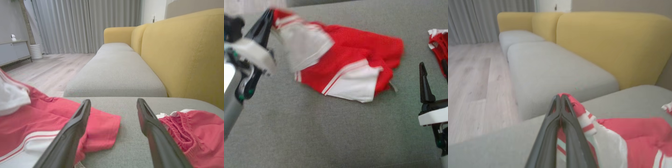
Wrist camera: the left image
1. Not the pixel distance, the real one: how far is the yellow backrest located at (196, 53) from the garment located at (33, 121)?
I'd say 0.598 meters.
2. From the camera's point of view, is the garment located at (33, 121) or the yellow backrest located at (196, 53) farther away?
I'd go with the yellow backrest.
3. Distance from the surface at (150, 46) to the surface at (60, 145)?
Around 1.144 meters, point to point.
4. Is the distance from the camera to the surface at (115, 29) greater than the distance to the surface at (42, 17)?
no
